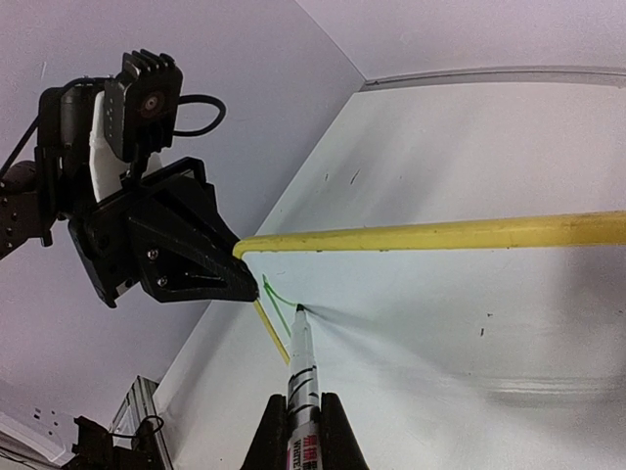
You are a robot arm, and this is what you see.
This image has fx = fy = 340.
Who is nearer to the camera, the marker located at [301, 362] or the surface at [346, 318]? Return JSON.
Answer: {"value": "marker located at [301, 362]"}
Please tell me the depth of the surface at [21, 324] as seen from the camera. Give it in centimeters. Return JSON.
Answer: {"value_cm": 41.9}
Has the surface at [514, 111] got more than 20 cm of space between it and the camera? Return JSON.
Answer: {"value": true}
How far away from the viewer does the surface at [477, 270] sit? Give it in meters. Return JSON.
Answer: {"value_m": 0.081}
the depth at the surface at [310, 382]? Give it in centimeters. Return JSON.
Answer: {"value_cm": 9.5}
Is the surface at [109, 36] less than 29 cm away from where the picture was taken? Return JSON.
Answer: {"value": false}
